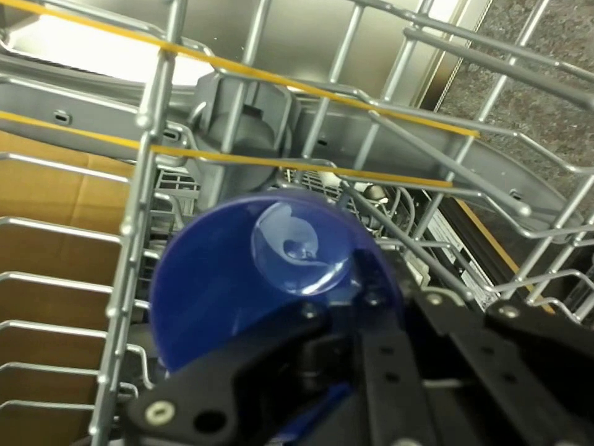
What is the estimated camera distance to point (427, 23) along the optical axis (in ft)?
0.576

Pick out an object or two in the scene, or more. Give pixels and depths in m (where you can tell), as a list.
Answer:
- dishwasher rack [127,229]
- blue cup [228,290]: 0.172 m

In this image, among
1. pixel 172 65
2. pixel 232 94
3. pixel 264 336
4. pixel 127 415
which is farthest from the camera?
pixel 232 94

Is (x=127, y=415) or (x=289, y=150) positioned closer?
(x=127, y=415)

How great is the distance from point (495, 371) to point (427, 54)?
54.0 centimetres

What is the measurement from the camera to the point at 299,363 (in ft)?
0.395

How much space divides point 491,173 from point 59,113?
21.4 centimetres

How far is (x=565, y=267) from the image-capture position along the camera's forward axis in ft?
0.993

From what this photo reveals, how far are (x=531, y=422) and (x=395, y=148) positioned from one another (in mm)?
165

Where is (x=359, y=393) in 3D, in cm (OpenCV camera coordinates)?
(1.2, 3.3, 8.9)

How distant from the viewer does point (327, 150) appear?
0.720 feet

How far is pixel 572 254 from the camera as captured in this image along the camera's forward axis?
300mm

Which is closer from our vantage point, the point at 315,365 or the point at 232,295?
the point at 315,365

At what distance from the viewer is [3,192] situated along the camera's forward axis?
414 mm

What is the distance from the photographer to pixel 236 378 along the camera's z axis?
0.095 m

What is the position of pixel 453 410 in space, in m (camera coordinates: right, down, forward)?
(0.030, 0.036, 0.088)

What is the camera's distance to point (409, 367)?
92 millimetres

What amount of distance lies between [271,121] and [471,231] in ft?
1.222
